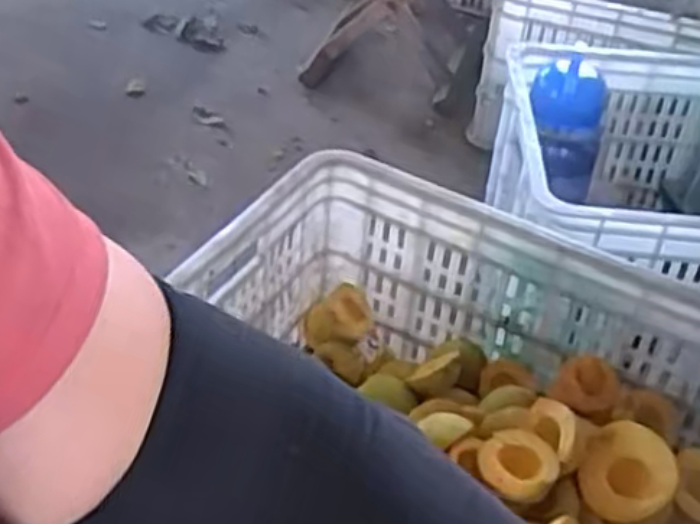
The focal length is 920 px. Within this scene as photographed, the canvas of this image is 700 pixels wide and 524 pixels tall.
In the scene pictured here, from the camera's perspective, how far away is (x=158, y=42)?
1.780 metres

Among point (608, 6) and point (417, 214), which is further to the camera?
point (608, 6)

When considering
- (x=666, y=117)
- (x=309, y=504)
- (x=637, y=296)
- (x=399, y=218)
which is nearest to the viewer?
(x=309, y=504)

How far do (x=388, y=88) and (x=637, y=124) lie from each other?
1.626ft

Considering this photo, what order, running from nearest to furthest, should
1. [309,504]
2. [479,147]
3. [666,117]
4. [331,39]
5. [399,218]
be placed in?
[309,504]
[399,218]
[666,117]
[479,147]
[331,39]

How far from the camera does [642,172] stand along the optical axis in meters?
1.309

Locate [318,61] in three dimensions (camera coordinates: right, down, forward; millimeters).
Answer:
(-58, -368, 1683)

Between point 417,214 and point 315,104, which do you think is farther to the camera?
point 315,104

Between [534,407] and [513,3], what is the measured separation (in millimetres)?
751

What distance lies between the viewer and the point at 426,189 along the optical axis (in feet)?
3.005

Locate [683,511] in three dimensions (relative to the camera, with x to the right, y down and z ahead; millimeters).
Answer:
(284, 213, 800)

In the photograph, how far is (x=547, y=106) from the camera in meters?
1.130

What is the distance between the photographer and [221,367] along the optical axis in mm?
317

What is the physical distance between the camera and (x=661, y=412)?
0.864 m

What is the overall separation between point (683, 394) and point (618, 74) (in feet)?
1.609

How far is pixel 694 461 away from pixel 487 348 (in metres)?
0.248

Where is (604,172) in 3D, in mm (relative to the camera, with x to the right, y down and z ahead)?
(359, -127, 1312)

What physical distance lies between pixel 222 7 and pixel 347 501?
1.741 meters

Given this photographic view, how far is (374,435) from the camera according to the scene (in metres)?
0.324

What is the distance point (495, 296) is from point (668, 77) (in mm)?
463

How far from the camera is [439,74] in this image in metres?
1.658

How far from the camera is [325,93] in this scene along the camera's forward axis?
1.651 metres

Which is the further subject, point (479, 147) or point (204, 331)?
point (479, 147)
